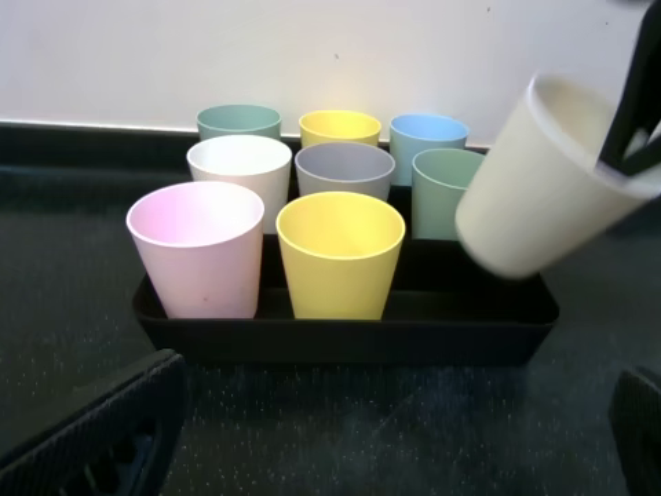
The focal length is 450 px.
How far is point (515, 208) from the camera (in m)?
0.206
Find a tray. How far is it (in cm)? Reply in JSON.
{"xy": [357, 338], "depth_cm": 26.4}
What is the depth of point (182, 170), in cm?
47.7
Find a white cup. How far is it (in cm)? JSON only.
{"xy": [543, 193], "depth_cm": 19.3}
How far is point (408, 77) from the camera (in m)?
0.441
